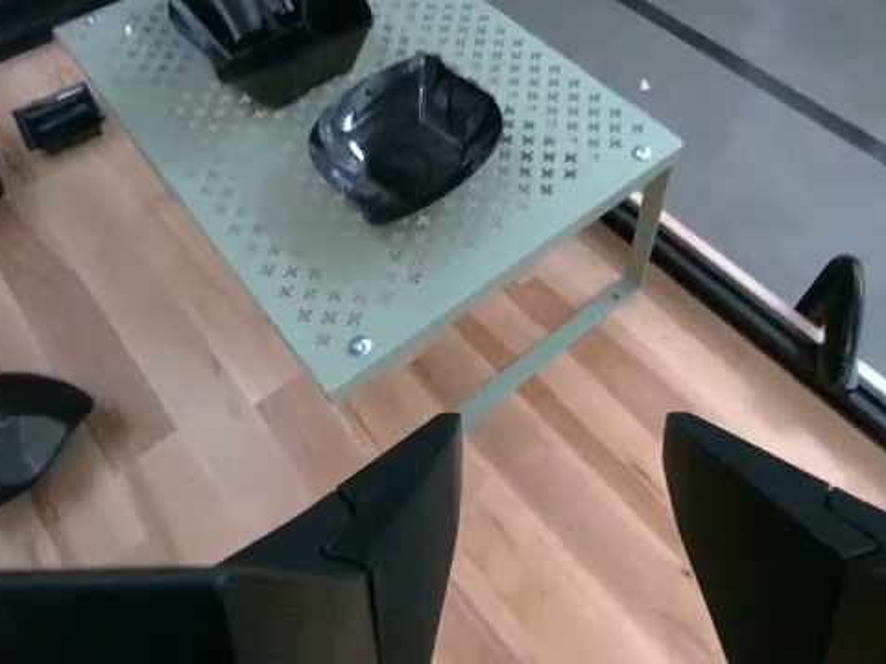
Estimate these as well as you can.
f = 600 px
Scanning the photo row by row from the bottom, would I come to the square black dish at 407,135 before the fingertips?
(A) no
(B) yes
A
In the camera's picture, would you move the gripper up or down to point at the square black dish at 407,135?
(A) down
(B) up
B
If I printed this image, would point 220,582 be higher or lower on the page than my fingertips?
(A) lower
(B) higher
A
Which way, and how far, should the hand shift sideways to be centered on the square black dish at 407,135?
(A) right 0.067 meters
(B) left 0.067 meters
B
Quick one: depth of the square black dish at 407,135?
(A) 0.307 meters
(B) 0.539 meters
A
